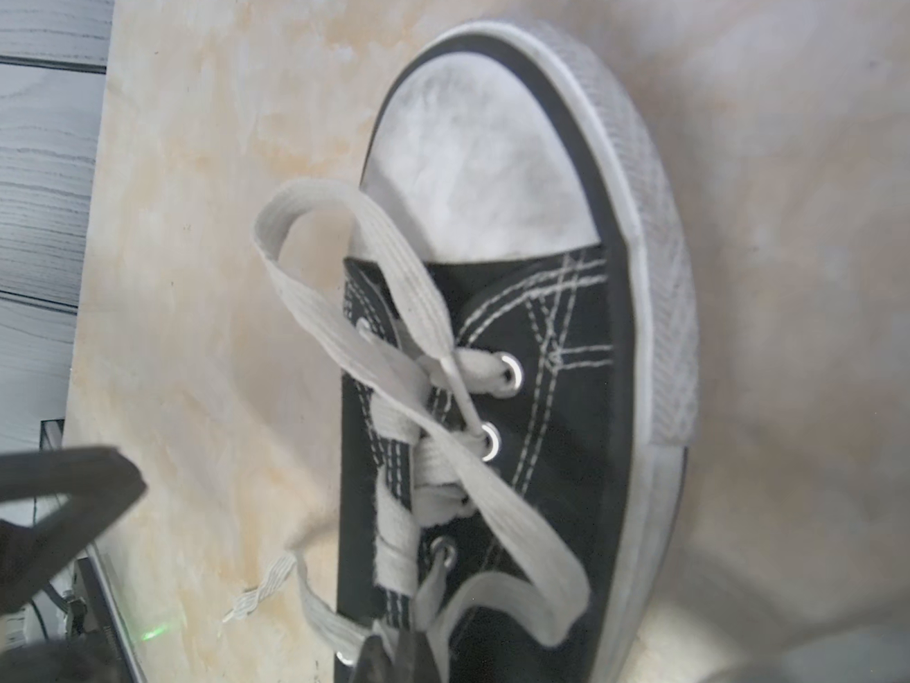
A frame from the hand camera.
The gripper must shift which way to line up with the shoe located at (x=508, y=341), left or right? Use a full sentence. The shoe located at (x=508, y=341) is positioned to the gripper's right.
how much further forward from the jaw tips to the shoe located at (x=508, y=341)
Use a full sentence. Along the tool axis, the shoe located at (x=508, y=341) sits beyond the tool tip by 2.6 cm.
